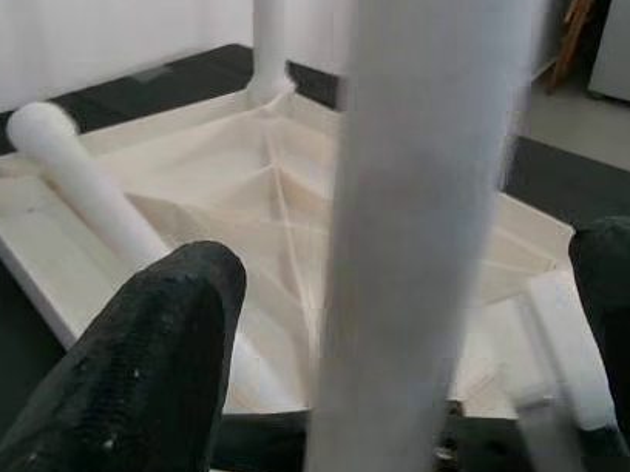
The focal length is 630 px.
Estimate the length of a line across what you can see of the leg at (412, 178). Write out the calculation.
Physical size ≈ 2.6 cm
Endpoints: (337, 171), (495, 187)
Apparent size = sqrt((495 - 337)^2 + (187 - 171)^2) = 159 px
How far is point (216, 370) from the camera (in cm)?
8.5
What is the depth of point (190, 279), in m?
0.083
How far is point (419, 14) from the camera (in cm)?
8.7
